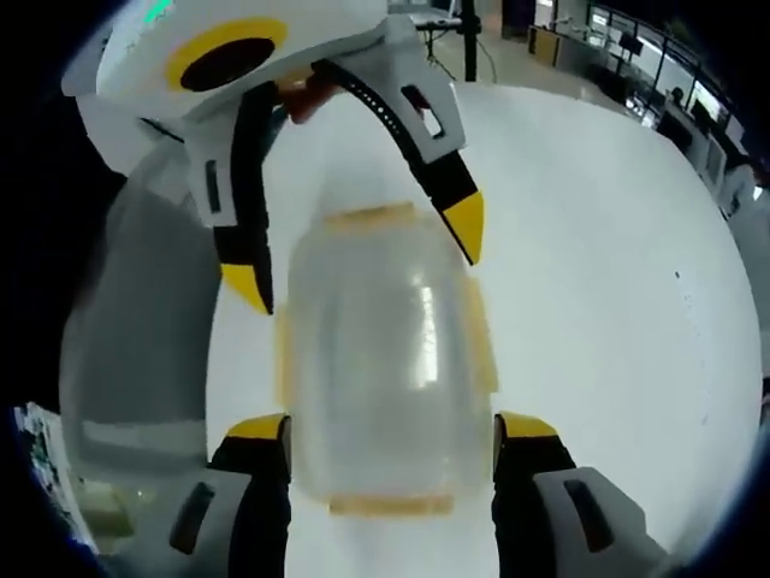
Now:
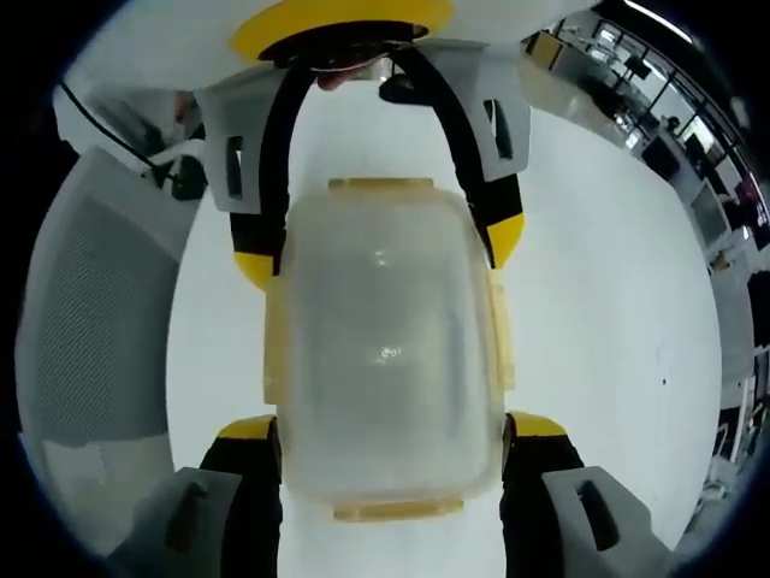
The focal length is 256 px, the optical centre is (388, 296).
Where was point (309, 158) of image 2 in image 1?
[337, 134]
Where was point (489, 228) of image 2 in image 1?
moved
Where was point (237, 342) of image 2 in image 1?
[286, 233]
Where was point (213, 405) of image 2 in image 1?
hidden
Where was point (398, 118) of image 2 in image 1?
hidden
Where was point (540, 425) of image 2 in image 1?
on the gripper
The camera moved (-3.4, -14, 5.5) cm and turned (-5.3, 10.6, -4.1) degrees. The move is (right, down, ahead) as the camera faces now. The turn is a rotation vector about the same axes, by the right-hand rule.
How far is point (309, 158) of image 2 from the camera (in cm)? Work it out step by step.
Same point in image 1: (337, 134)
Lens distortion: too large to triangulate
Depth: about 23.5 cm
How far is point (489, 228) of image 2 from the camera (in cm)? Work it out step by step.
Same point in image 1: it moved, so can't triangulate
Depth: about 10.6 cm
